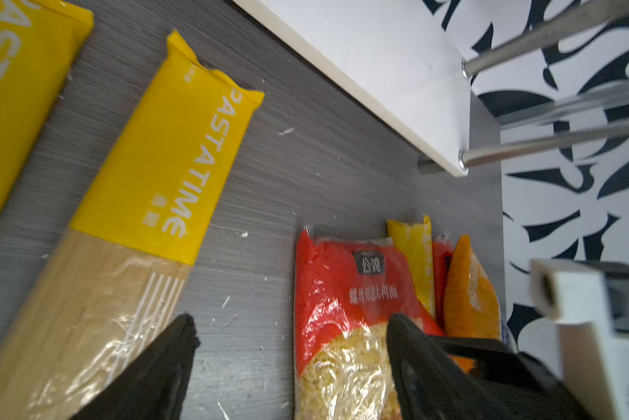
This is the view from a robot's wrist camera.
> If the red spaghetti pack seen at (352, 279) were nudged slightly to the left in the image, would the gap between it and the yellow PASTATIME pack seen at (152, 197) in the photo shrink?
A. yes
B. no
A.
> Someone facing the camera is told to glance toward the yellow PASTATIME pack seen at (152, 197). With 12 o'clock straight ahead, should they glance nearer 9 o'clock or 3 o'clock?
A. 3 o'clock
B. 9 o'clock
A.
